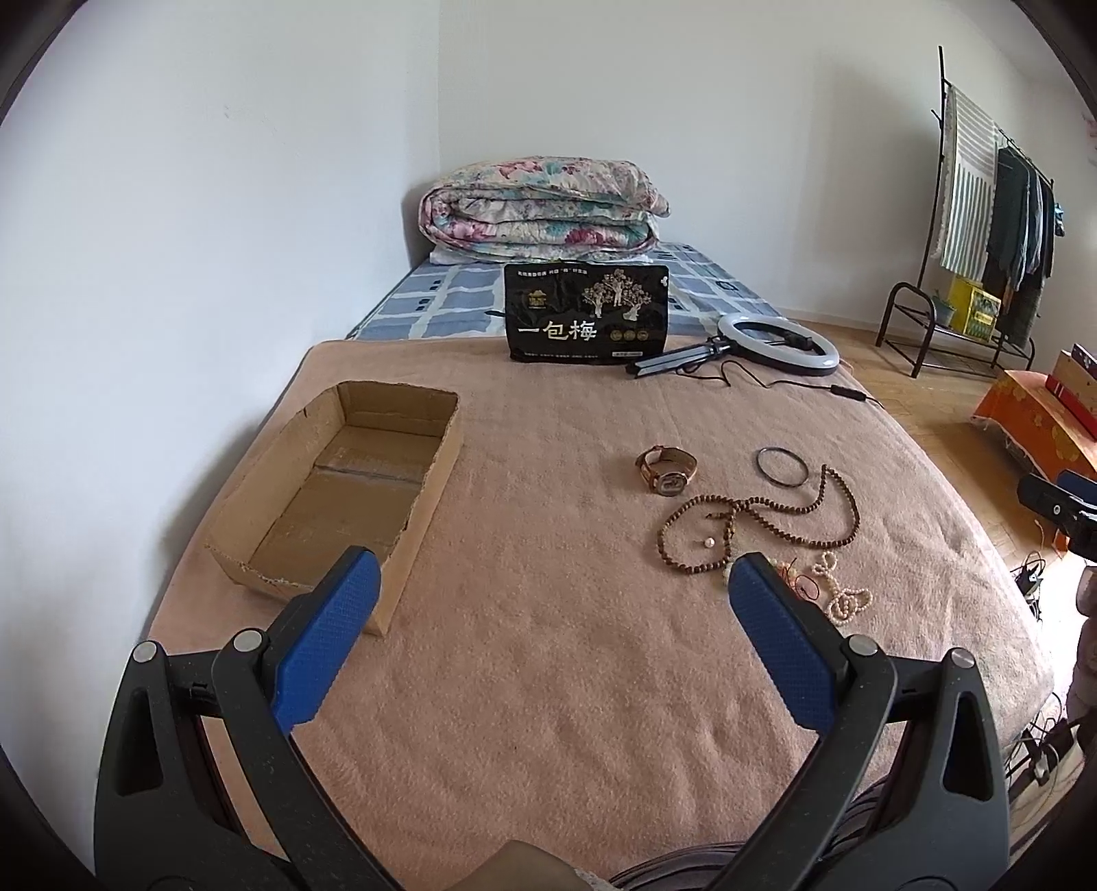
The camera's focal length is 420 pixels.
The picture puts the cardboard box at x=360, y=468 at a depth of 41.7 cm.
Measured along its longest side, the black snack bag is about 23.4 cm.
The scene depth at the floral quilt is 111.0 cm.
